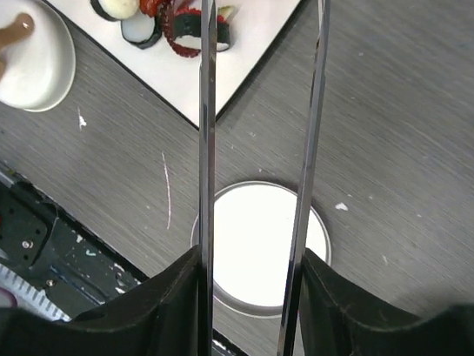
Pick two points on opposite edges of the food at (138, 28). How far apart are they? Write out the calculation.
True span ≈ 3.7 cm
Edges: (121, 22), (160, 36)
Span in pixels = √((160 - 121)² + (36 - 22)²) = 41 px
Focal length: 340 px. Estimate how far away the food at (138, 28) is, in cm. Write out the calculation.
Depth = focal length · true span / span in pixels = 340 · 3.7 / 41 = 30.7 cm
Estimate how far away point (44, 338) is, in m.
0.041
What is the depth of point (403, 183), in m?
0.299
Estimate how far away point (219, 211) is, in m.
0.341
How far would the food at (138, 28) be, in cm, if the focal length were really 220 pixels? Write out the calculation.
Depth = focal length · true span / span in pixels = 220 · 3.7 / 41 = 19.9 cm
